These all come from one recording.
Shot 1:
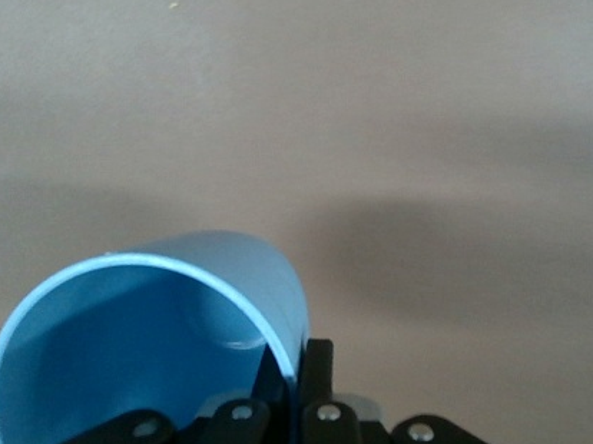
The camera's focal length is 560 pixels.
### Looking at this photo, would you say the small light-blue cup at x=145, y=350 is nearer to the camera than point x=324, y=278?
Yep.

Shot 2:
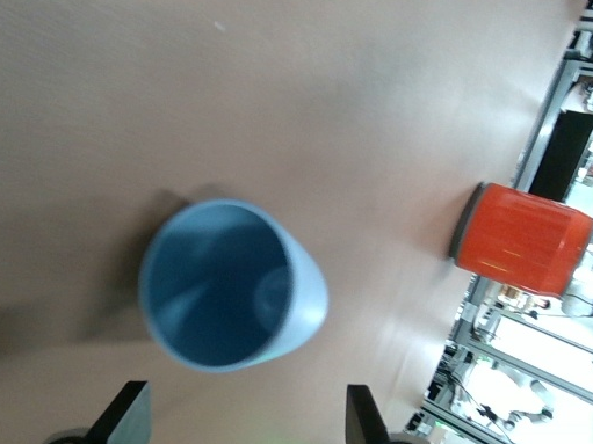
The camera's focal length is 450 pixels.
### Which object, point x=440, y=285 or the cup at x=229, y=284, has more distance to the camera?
Point x=440, y=285.

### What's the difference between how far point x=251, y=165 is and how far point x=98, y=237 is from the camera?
7.4 cm.

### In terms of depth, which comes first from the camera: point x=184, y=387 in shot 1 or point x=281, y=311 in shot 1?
Point x=281, y=311 in shot 1.

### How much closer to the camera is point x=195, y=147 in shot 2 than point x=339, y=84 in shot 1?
10.0 cm.

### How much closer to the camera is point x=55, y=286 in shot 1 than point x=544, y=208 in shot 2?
66.9 cm.

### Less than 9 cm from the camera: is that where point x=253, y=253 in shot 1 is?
Nope.

